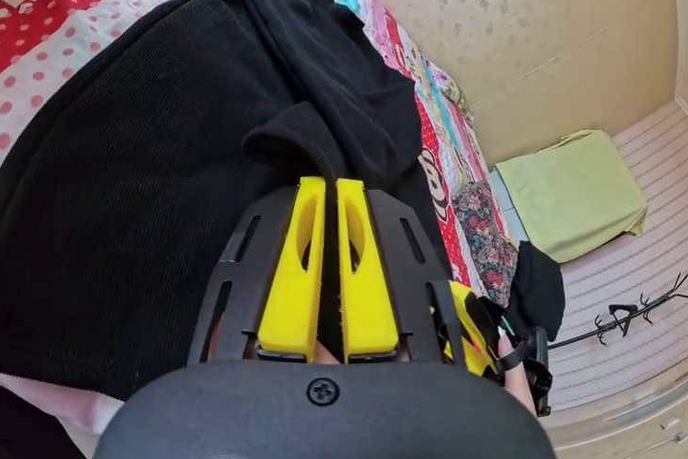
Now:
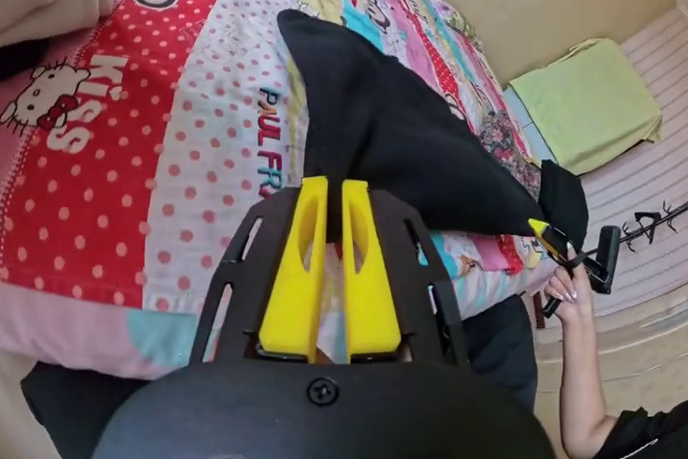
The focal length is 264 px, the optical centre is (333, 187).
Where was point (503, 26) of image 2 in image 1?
[497, 106]
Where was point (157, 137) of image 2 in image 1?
[24, 50]
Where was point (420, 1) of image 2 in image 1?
[420, 64]
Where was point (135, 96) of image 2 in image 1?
[37, 13]
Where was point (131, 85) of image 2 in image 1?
[41, 3]
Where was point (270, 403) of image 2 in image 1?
on the gripper
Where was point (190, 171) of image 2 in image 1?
[24, 89]
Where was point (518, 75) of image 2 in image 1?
[505, 158]
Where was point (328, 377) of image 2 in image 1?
on the gripper
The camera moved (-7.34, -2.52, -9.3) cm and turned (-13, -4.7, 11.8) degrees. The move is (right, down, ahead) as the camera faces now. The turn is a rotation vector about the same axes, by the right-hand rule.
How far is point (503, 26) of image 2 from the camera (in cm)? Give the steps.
Same point in image 1: (497, 106)
Lens distortion: too large to triangulate
Depth by eye ≈ 144.3 cm
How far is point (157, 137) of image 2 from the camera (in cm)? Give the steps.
Same point in image 1: (24, 50)
Lens distortion: too large to triangulate
Depth by eye ≈ 16.9 cm
